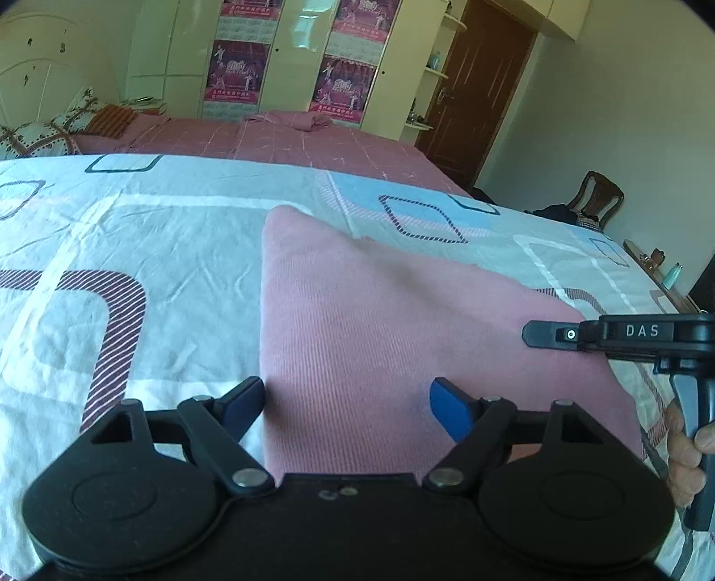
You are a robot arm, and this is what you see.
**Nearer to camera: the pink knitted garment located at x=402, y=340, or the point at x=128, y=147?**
The pink knitted garment located at x=402, y=340

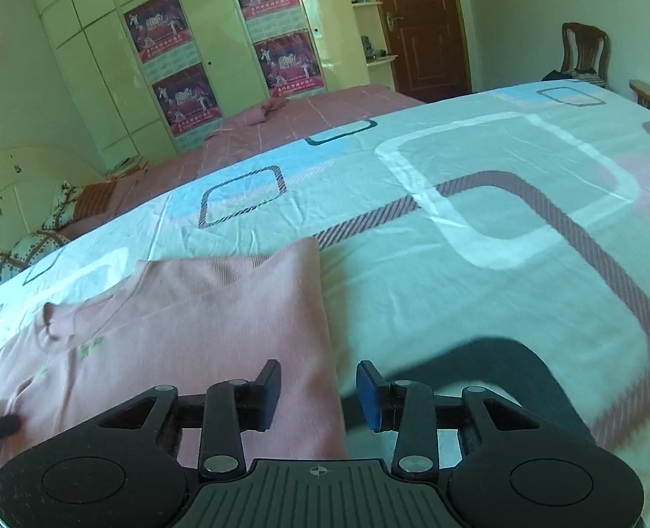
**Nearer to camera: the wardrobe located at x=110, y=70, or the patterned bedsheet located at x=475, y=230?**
The patterned bedsheet

